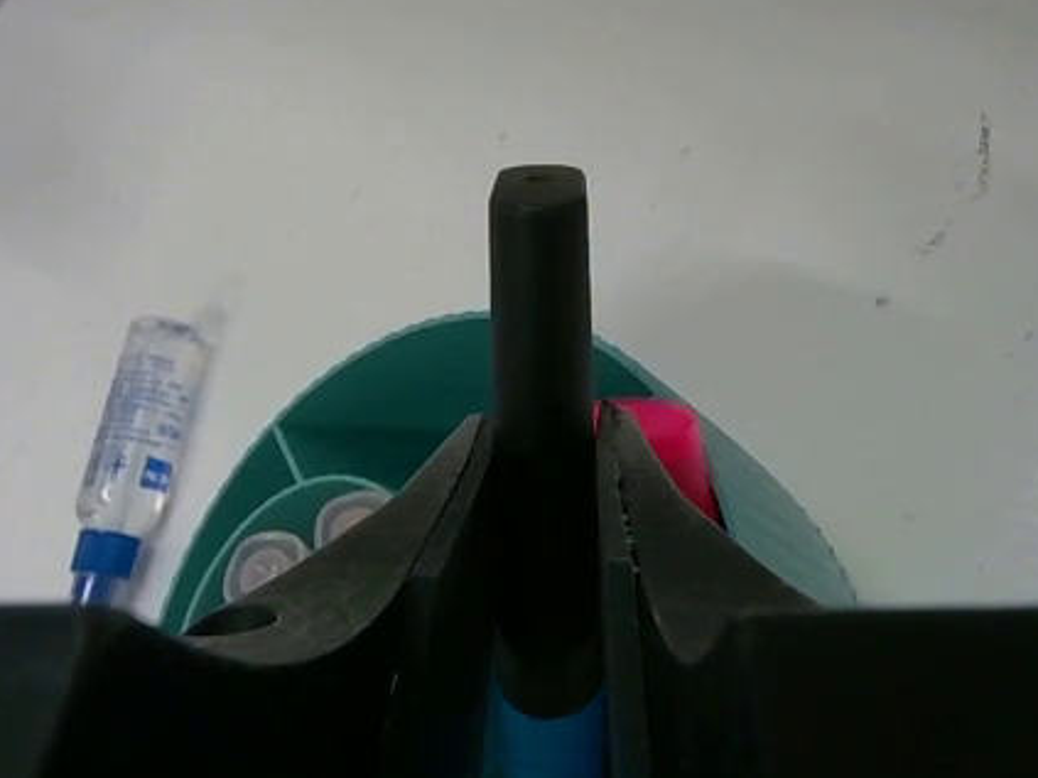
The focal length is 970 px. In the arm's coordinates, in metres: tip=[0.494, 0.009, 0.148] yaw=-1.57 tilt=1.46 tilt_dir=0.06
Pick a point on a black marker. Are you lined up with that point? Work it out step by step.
Black marker: at (541, 303)
Where the gripper would land if it went straight down: (809, 620)
Gap right in the picture ≈ 0.017 m, ignoring height (the point only appears left of the landing spot because of the viewpoint)
Gap up in the picture ≈ 0.001 m
Picture right, in the arm's axes = (cos(yaw), sin(yaw)) = (cos(-1.57), sin(-1.57)) = (0.001, -1.000)
Picture up, in the arm's axes = (-sin(yaw), cos(yaw)) = (1.000, 0.001)
Move = gap right × picture right + gap up × picture up = 0.017 × (0.001, -1.000) + 0.001 × (1.000, 0.001) = (0.001, -0.017) m
New position = tip + move = (0.494, 0.009) + (0.001, -0.017) = (0.495, -0.008) m
Length of the move = √(0.001² + (-0.017)²) = 0.017 m
Lined up (within 0.02 m)? 0.017 < 0.02, so yes
